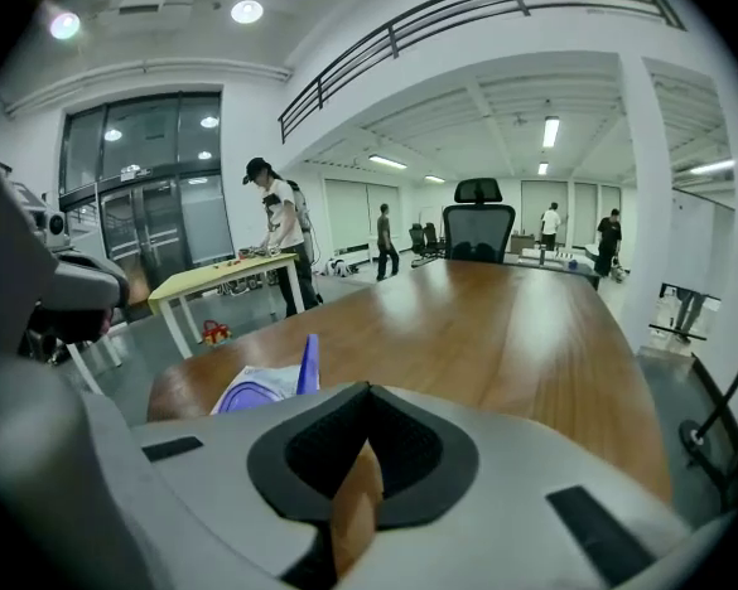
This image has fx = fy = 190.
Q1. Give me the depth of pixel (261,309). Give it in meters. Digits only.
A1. 2.74

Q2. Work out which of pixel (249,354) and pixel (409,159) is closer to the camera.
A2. pixel (249,354)

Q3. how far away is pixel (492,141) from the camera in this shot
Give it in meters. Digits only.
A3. 2.62

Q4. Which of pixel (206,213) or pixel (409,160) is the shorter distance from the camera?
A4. pixel (206,213)

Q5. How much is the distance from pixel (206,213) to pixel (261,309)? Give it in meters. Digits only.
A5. 2.51

